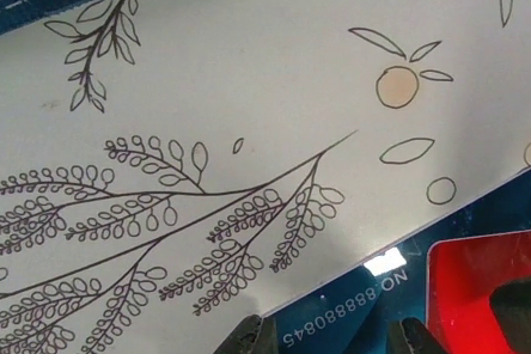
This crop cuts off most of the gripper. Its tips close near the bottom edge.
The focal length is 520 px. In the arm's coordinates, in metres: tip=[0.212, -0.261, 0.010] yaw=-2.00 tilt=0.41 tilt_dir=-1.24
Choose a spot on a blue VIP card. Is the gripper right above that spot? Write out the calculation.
Blue VIP card: at (334, 324)
Where the gripper would land: (325, 332)
Error right in the picture ≈ 0.002 m
Error up in the picture ≈ 0.001 m
Picture right, in the arm's axes = (cos(yaw), sin(yaw)) = (cos(-2.00), sin(-2.00)) = (-0.416, -0.909)
Picture up, in the arm's axes = (-sin(yaw), cos(yaw)) = (0.909, -0.416)
Move = error right · picture right + error up · picture up = 0.002 · (-0.416, -0.909) + 0.001 · (0.909, -0.416) = (0.000, -0.002) m
Target = tip + move = (0.212, -0.261) + (0.000, -0.002) = (0.212, -0.263) m
Length of the move = √(0.000² + (-0.002)²) = 0.002 m
Lined up (within 0.02 m)? 0.002 < 0.02, so yes
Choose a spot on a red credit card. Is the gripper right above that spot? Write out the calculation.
Red credit card: at (471, 262)
Where the gripper would land: (325, 332)
Error right in the picture ≈ 0.032 m
Error up in the picture ≈ 0.010 m
Picture right, in the arm's axes = (cos(yaw), sin(yaw)) = (cos(-2.00), sin(-2.00)) = (-0.416, -0.909)
Picture up, in the arm's axes = (-sin(yaw), cos(yaw)) = (0.909, -0.416)
Move = error right · picture right + error up · picture up = 0.032 · (-0.416, -0.909) + 0.010 · (0.909, -0.416) = (-0.004, -0.033) m
Target = tip + move = (0.212, -0.261) + (-0.004, -0.033) = (0.208, -0.294) m
Length of the move = √((-0.004)² + (-0.033)²) = 0.033 m
Lined up (within 0.02 m)? 0.033 ≥ 0.02, so no
